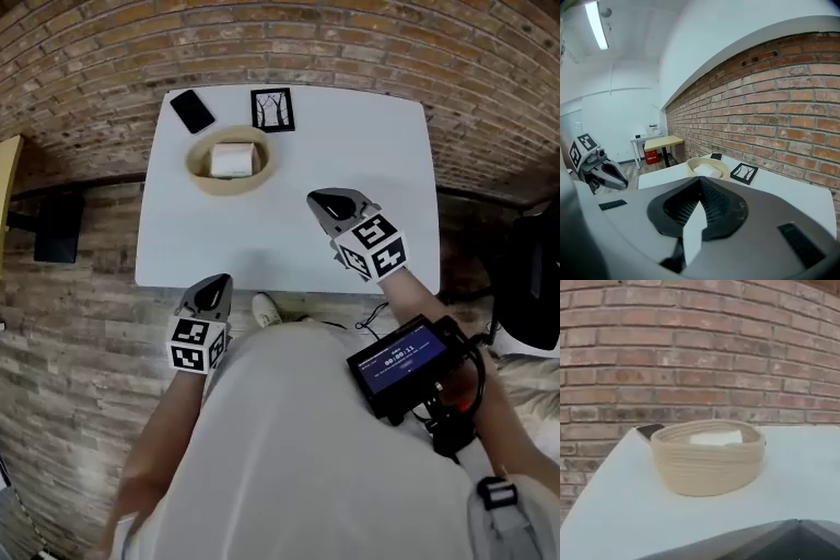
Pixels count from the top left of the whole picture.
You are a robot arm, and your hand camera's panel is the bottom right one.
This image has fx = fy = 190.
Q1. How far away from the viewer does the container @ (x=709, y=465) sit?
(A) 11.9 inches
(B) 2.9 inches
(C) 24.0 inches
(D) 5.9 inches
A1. A

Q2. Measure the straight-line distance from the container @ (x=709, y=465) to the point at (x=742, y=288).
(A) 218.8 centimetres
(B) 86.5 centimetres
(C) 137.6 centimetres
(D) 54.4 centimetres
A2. D

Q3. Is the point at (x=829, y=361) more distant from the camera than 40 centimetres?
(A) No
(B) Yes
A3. B

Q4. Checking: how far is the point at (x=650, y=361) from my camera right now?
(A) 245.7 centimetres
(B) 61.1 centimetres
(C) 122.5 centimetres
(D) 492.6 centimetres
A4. B

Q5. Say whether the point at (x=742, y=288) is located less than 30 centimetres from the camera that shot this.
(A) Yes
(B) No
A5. B

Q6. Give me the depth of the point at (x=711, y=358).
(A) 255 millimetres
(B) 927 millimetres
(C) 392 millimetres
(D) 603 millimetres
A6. D

